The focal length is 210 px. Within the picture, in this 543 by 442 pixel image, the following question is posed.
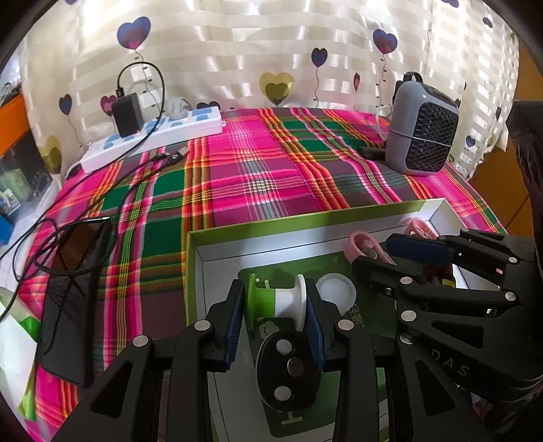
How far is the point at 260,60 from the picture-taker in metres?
0.290

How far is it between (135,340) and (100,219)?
150mm

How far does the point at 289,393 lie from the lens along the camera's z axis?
0.080 meters

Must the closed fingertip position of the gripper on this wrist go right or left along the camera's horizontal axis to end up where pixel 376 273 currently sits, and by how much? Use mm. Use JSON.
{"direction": "right", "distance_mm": 65}

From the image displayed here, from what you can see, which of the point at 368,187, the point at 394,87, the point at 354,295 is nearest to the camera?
the point at 354,295

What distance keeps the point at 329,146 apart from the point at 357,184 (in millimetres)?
88

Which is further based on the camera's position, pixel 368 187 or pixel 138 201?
pixel 368 187

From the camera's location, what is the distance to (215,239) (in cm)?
13.3

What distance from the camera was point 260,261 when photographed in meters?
0.150

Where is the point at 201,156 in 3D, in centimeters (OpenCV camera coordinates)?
(-8.8, -9.4, 24.3)

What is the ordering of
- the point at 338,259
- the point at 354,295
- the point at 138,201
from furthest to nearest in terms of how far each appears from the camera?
the point at 138,201 > the point at 338,259 > the point at 354,295

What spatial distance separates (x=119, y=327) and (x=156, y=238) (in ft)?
0.269

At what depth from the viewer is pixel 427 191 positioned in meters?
0.217

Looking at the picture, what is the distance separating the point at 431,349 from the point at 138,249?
202mm

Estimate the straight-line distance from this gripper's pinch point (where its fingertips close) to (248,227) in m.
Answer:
0.040

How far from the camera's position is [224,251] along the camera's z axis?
14.4cm

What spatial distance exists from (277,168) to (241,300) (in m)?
0.164

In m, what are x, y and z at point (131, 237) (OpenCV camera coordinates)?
(-0.126, 0.006, 0.160)

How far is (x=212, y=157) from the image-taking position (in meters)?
0.240

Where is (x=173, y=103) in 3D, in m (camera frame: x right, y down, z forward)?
(-0.161, -0.210, 0.271)

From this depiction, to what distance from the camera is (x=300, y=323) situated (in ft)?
0.330

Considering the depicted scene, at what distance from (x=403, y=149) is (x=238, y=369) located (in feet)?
0.909

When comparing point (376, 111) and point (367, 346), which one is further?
point (376, 111)

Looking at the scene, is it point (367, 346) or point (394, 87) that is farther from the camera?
point (394, 87)

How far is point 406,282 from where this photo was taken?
0.296 feet

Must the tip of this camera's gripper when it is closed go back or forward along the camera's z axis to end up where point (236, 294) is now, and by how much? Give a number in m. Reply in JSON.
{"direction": "back", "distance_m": 0.034}

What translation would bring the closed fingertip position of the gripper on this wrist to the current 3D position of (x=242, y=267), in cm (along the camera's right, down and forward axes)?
(-2.0, -0.9, 1.7)
